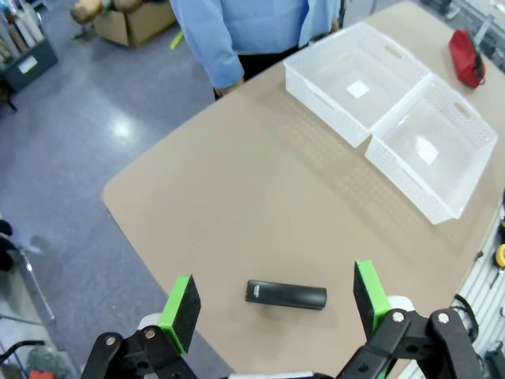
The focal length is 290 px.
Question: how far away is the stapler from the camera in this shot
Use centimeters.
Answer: around 38.3 centimetres

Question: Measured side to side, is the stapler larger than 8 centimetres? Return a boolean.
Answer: false

